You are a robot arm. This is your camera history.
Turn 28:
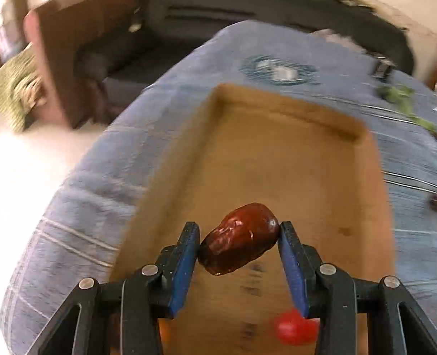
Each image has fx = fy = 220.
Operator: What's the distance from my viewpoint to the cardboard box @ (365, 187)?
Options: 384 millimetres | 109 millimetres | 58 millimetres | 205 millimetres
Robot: 205 millimetres
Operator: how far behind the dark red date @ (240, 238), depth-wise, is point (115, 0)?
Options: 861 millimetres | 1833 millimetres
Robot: 861 millimetres
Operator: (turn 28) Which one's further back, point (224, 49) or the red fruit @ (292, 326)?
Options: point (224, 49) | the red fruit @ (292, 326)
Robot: point (224, 49)
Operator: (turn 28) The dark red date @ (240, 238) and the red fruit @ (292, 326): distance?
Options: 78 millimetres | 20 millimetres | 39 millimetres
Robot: 78 millimetres
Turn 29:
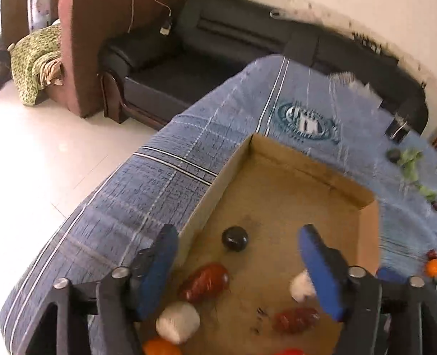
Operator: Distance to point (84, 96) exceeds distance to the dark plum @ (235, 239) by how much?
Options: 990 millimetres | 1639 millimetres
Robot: 990 millimetres
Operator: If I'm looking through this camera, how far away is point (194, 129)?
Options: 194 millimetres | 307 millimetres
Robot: 307 millimetres
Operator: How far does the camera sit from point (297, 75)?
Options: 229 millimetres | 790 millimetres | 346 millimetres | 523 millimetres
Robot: 523 millimetres
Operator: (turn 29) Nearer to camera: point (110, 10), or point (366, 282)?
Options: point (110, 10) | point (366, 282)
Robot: point (366, 282)
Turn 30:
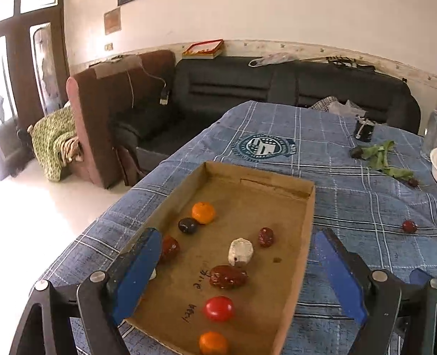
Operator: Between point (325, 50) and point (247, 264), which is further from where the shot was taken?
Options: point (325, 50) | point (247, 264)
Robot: point (325, 50)
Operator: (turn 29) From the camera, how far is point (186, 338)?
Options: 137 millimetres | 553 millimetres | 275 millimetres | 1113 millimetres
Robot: 137 millimetres
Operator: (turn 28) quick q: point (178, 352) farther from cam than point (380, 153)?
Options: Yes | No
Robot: No
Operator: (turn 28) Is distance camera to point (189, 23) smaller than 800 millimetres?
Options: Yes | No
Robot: No
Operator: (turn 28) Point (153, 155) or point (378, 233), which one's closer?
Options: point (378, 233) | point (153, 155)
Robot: point (378, 233)
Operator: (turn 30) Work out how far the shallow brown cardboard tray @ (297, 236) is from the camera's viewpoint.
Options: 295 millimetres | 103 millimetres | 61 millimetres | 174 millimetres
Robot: 295 millimetres
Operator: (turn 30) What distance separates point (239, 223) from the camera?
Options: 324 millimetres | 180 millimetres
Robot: 324 millimetres
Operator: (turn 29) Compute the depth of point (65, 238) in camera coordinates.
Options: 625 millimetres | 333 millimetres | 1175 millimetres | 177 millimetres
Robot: 177 millimetres
